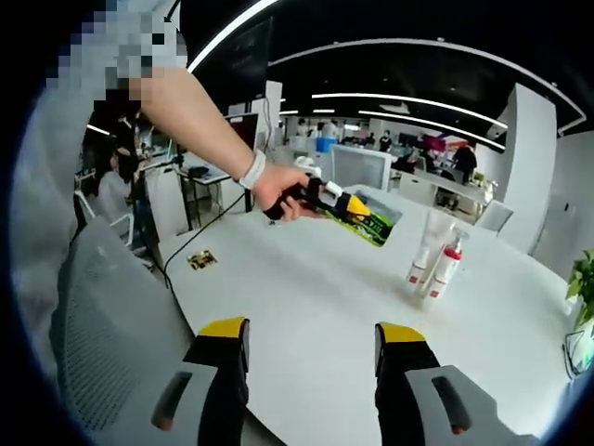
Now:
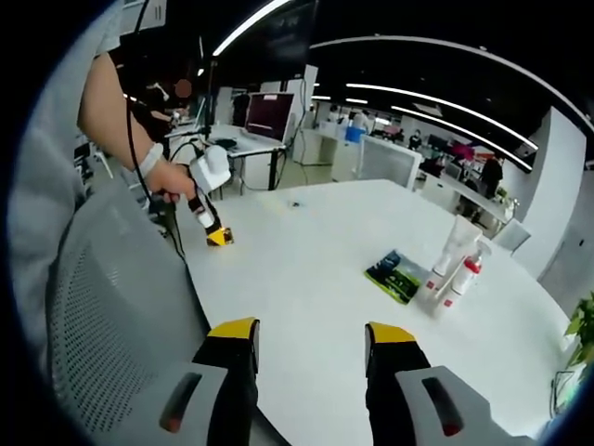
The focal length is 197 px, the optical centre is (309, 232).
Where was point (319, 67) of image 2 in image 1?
[283, 82]
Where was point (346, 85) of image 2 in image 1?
[312, 96]
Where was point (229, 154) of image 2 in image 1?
[202, 181]
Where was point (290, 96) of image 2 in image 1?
[255, 116]
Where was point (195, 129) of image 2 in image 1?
[168, 159]
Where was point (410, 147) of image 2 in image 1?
[382, 148]
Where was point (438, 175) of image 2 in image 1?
[412, 171]
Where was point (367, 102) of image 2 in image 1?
[334, 111]
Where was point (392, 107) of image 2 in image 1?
[359, 112]
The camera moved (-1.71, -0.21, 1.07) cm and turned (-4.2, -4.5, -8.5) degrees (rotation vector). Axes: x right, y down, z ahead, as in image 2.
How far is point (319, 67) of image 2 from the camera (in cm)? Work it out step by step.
Match in image 1: (283, 82)
Lens distortion: too large to triangulate
Estimated depth ≈ 368.1 cm
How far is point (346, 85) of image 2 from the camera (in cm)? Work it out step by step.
Match in image 1: (312, 96)
Lens distortion: too large to triangulate
Estimated depth ≈ 410.9 cm
